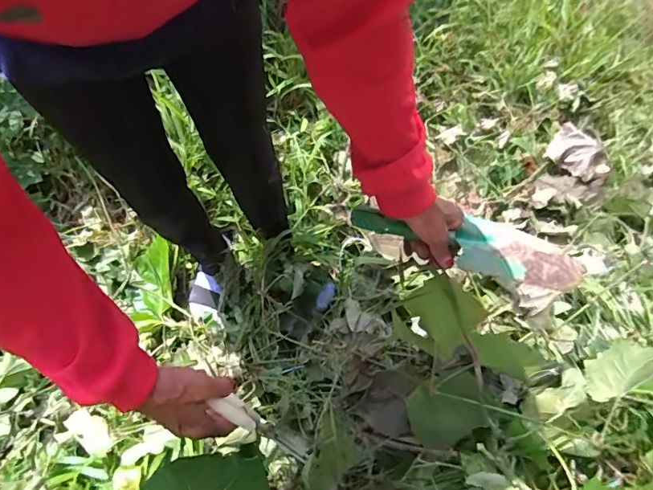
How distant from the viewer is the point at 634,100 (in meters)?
1.282

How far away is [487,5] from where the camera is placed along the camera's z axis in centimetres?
117.6

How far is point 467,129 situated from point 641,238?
1.351ft

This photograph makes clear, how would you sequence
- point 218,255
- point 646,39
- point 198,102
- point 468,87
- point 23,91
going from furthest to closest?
point 646,39, point 468,87, point 218,255, point 198,102, point 23,91

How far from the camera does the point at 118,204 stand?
1.067 metres

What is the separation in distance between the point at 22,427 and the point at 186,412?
2.027 feet

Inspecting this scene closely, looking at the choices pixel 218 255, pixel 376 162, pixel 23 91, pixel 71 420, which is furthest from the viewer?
pixel 218 255

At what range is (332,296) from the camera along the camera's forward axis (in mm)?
996

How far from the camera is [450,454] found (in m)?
0.578

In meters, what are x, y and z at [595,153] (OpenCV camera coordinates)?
(0.566, -0.193, 1.016)

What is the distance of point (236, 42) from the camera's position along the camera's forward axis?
54.5cm

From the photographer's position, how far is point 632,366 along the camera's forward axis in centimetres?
50.6

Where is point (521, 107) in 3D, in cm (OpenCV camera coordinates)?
(46.1, -32.8, 112.9)

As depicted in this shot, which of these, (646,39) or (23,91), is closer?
(23,91)

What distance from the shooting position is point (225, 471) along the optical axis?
1.381 feet

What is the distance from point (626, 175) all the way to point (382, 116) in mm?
916

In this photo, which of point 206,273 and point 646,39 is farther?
point 646,39

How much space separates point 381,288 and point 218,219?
14.62 inches

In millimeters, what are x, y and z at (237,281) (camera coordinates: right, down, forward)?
(-180, 73, 908)

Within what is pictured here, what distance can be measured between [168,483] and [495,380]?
0.446m

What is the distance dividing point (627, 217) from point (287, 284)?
0.687m

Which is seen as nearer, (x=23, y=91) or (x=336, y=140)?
(x=23, y=91)

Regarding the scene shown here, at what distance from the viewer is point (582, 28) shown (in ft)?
4.254
